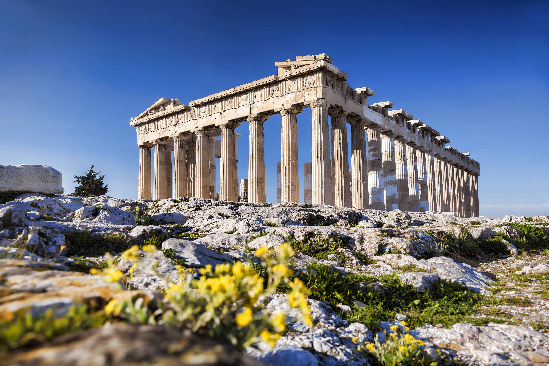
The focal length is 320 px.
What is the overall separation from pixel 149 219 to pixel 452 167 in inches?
1578

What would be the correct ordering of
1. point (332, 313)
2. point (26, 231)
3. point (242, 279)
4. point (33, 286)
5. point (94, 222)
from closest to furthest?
point (33, 286) → point (242, 279) → point (332, 313) → point (26, 231) → point (94, 222)

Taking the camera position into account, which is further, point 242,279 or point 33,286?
point 242,279

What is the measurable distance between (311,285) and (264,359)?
2038mm

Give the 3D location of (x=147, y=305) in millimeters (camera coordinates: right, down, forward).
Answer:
(-810, 780, 2062)

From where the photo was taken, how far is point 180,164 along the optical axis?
29.8 metres

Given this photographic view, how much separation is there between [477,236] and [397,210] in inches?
231

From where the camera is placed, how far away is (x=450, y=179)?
39.4m

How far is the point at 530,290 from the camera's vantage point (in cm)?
597

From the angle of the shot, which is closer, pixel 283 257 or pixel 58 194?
pixel 283 257

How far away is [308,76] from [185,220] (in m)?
14.1

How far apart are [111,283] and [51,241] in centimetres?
460

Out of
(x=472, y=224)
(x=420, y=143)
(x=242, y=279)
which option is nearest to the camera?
(x=242, y=279)

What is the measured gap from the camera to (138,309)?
1.77 metres

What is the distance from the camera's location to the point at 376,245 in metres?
7.91

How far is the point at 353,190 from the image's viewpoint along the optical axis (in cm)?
2502

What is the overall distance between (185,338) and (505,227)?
13.7 metres

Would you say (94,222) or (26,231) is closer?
(26,231)

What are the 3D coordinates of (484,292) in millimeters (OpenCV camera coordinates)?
(3762, 1968, 5789)

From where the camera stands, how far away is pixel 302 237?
26.2 ft

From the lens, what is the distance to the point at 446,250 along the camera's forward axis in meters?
9.05

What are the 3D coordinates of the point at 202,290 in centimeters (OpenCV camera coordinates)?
(-45, 68, 203)

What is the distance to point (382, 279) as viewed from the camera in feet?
19.1
